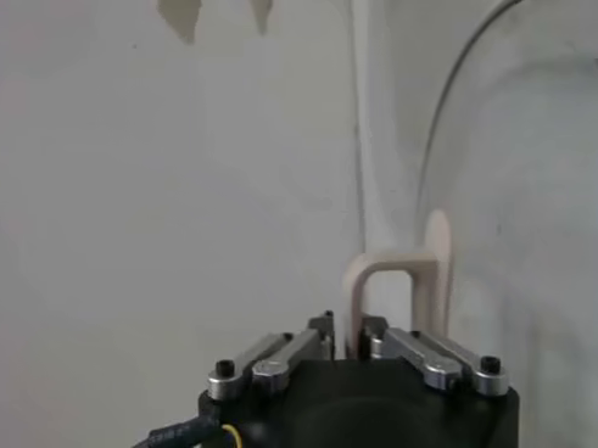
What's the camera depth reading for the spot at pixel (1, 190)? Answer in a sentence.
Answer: Seen from the camera, the spot at pixel (1, 190) lies at a depth of 60.0 centimeters.
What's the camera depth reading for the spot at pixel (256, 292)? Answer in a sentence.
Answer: Seen from the camera, the spot at pixel (256, 292) lies at a depth of 61.7 centimeters.
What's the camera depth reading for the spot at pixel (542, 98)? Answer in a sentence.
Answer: Seen from the camera, the spot at pixel (542, 98) lies at a depth of 17.4 centimeters.
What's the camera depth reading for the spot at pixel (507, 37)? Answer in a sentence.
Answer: Seen from the camera, the spot at pixel (507, 37) lies at a depth of 19.8 centimeters.
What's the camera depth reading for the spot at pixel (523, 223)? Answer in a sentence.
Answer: Seen from the camera, the spot at pixel (523, 223) lies at a depth of 19.4 centimeters.
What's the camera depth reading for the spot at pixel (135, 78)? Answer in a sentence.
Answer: Seen from the camera, the spot at pixel (135, 78) lies at a depth of 59.2 centimeters.
